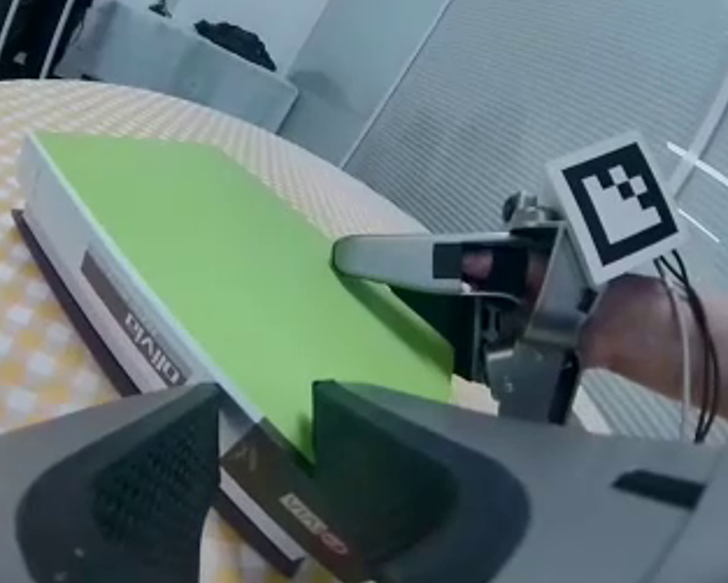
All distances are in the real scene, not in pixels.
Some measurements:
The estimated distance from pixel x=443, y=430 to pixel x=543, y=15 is 140.1 cm.
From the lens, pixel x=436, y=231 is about 119.0 cm away.
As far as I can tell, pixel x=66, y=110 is 23.1 cm from the camera.
